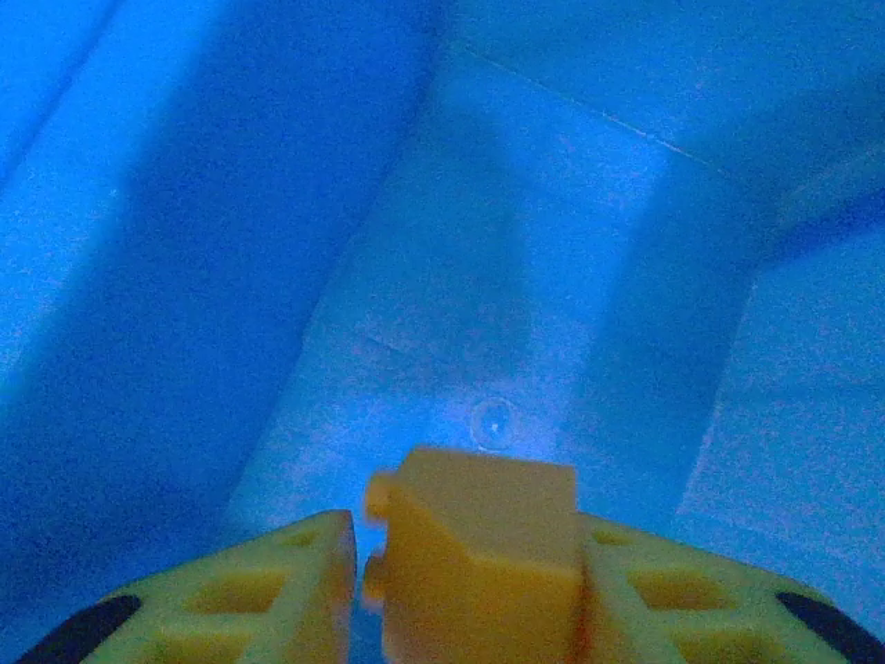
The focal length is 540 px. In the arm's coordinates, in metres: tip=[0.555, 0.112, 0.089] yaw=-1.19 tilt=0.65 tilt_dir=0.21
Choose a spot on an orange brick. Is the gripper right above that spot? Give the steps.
Orange brick: pixel (477, 547)
Going straight down, the gripper lands at: (452, 538)
Offset right in the picture ≈ 0.000 m
Offset up in the picture ≈ 0.003 m
Picture right, in the arm's axes = (cos(yaw), sin(yaw)) = (cos(-1.19), sin(-1.19)) = (0.372, -0.928)
Picture up, in the arm's axes = (-sin(yaw), cos(yaw)) = (0.928, 0.372)
Move = offset right * picture right + offset up * picture up = 0.000 * (0.372, -0.928) + 0.003 * (0.928, 0.372) = (0.003, 0.001) m
New position = tip + move = (0.555, 0.112) + (0.003, 0.001) = (0.558, 0.113) m
Distance to move = sqrt(0.003^2 + 0.001^2) = 0.003 m
Lined up (within 0.02 m)? 0.003 < 0.02, so yes
